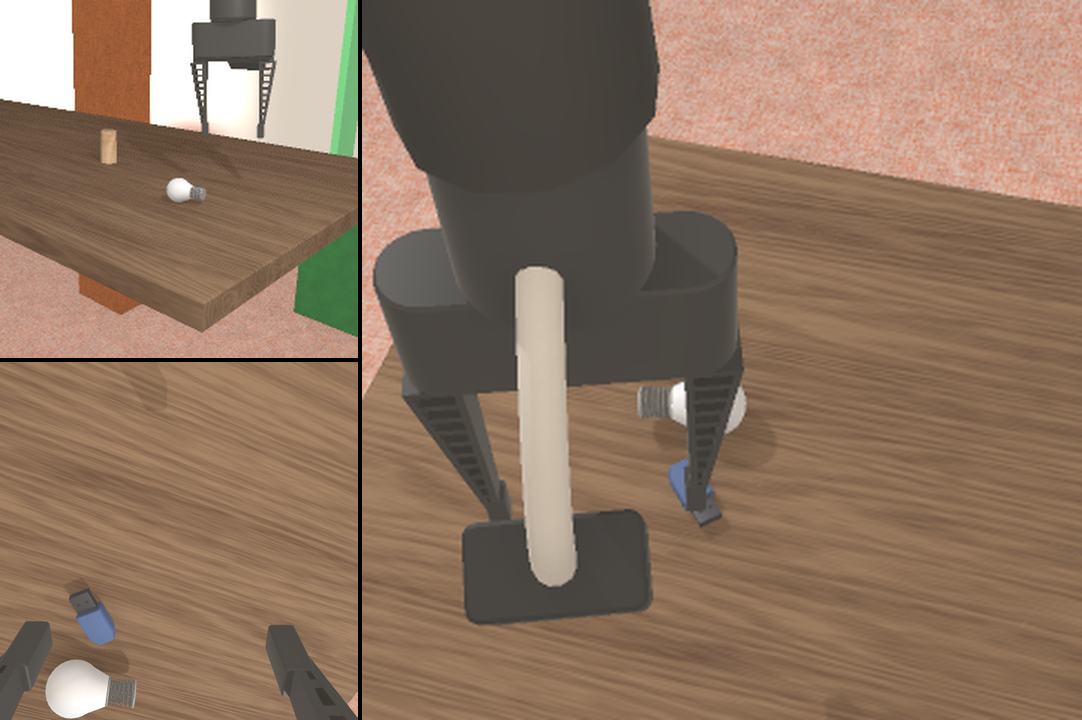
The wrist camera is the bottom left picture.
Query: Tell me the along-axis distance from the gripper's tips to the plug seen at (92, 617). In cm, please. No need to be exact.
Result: 7 cm
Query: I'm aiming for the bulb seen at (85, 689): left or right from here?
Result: left
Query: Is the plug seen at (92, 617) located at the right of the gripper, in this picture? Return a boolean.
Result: false
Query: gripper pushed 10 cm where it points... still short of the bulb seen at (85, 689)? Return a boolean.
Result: false
